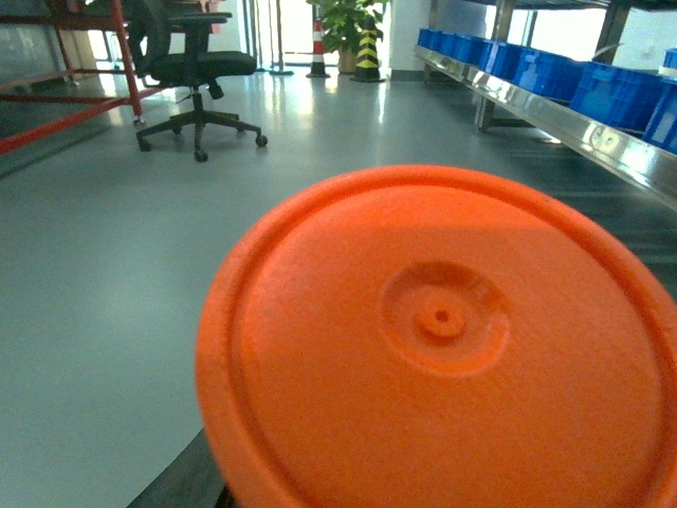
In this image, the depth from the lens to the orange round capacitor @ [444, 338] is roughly 2.8 in.
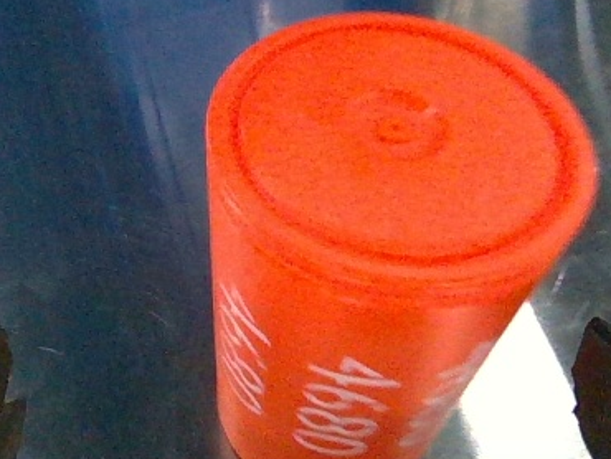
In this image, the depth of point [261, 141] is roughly 3.1 in.
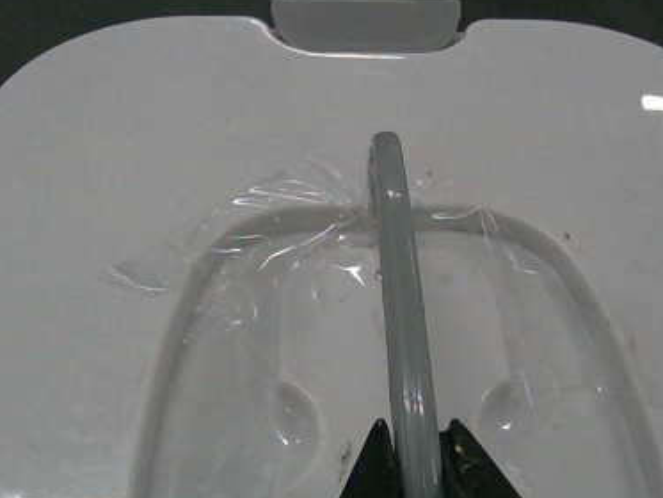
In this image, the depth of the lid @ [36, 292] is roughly 6.0 in.
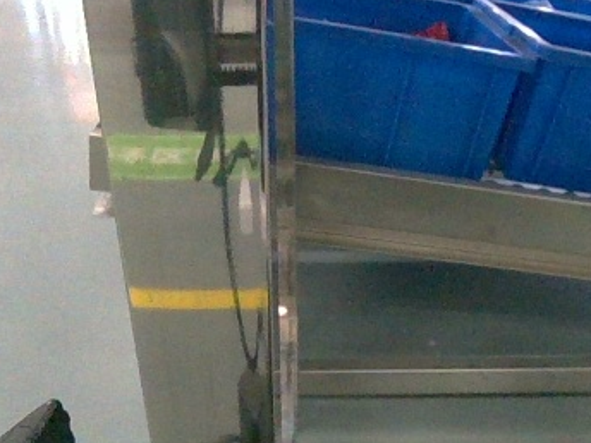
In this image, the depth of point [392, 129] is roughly 33.4 in.
